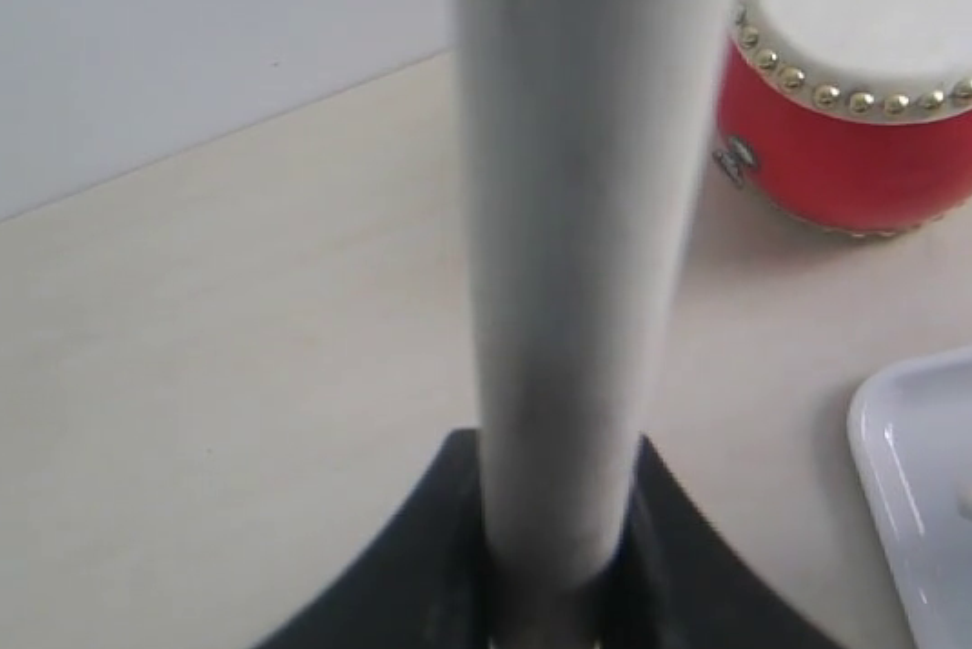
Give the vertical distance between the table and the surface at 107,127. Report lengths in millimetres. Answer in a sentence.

Its height is 38 millimeters.

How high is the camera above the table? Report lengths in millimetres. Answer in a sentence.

It's 383 millimeters up.

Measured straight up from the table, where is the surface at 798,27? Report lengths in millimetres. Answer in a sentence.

It's 106 millimeters up.

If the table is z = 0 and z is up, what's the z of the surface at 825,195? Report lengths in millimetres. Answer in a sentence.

Its height is 48 millimeters.

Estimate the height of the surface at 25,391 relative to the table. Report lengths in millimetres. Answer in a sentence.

Its height is 0 millimeters.

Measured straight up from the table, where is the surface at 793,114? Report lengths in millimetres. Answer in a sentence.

It's 89 millimeters up.

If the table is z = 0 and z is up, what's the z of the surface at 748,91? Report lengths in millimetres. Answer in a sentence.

It's 84 millimeters up.

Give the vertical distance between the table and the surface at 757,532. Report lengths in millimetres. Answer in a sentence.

It's 0 millimeters up.

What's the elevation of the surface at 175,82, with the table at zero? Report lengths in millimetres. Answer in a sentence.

It's 50 millimeters up.

